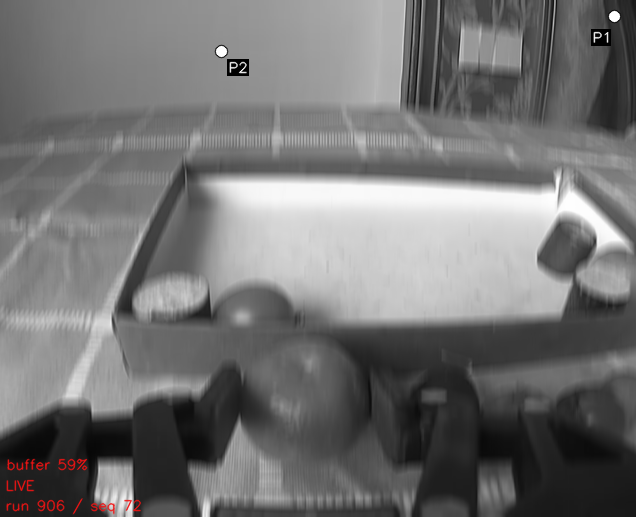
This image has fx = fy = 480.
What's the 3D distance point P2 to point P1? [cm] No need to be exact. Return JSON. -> {"value_cm": 99}
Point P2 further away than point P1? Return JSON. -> {"value": false}
